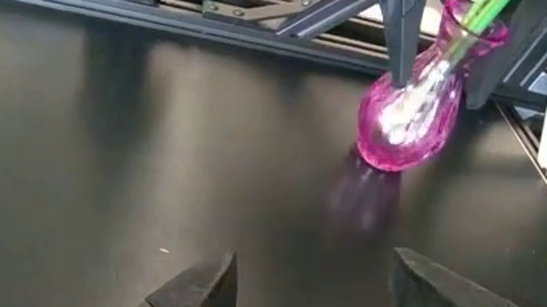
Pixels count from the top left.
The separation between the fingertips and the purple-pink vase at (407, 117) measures 17.4 centimeters.
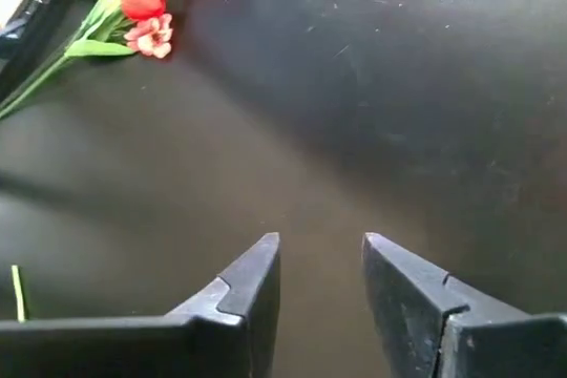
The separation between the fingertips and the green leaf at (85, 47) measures 39.6 centimeters.
